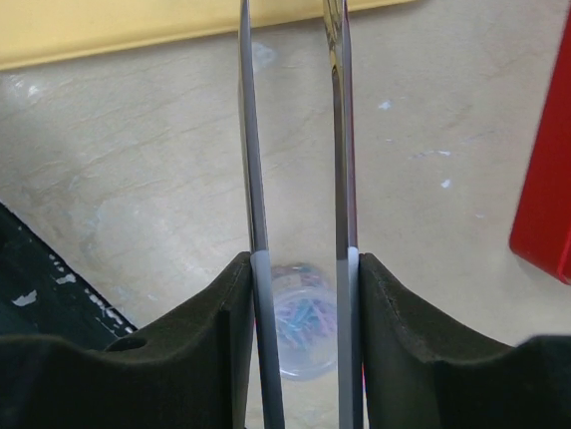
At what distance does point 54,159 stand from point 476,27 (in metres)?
0.277

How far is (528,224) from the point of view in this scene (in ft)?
0.968

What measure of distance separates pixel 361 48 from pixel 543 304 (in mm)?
246

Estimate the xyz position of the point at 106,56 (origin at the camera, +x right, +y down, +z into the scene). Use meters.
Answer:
(-0.103, -0.091, 0.256)

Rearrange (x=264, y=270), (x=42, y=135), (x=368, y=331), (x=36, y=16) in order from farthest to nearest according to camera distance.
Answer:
1. (x=42, y=135)
2. (x=36, y=16)
3. (x=264, y=270)
4. (x=368, y=331)

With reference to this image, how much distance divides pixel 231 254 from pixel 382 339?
21.6cm

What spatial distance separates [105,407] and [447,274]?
1.007 feet

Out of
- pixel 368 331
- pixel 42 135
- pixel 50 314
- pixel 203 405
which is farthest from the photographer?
pixel 50 314

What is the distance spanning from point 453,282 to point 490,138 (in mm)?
109

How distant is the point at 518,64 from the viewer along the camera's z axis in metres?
0.280

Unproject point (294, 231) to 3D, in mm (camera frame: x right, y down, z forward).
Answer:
(7, 12, 296)

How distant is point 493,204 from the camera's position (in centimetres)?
30.5

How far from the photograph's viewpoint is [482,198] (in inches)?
11.92

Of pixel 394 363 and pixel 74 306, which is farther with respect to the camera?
pixel 74 306

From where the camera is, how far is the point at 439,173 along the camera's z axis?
0.967 feet

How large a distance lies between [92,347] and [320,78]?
23.4 centimetres

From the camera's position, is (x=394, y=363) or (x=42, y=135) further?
(x=42, y=135)

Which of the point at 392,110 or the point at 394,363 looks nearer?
the point at 394,363

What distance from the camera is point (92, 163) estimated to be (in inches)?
10.70

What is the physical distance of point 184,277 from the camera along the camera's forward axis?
0.977 feet

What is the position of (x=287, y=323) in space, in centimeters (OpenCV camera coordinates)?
(0.2, 6.7, 26.8)

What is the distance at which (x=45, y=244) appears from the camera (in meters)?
0.282

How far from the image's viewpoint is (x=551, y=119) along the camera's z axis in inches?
11.02
